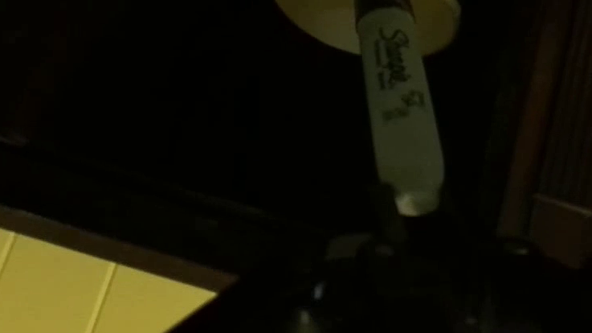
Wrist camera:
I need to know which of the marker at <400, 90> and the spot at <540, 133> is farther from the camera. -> The spot at <540, 133>.
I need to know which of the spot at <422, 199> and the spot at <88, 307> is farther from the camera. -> The spot at <88, 307>.
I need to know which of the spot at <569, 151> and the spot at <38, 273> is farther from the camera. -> The spot at <38, 273>.
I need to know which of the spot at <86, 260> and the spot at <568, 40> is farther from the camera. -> The spot at <86, 260>.
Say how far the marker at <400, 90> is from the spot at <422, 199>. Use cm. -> 3.7 cm.
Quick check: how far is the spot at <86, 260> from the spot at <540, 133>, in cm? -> 32.5 cm.
